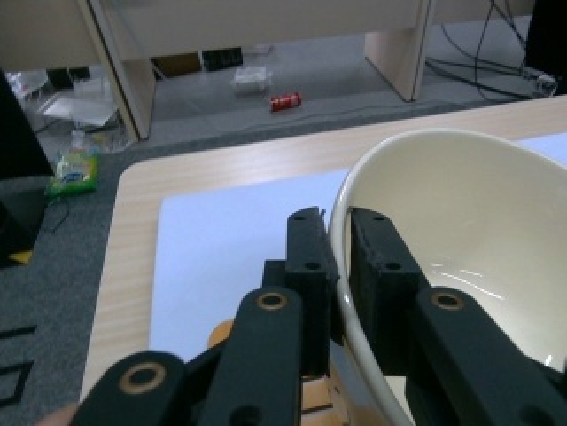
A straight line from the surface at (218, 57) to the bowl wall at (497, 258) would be 217.5 centimeters long.
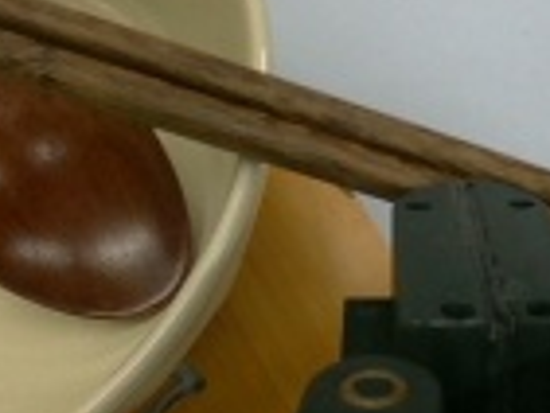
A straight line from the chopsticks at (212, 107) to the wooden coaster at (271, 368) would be 8.6 centimeters long.
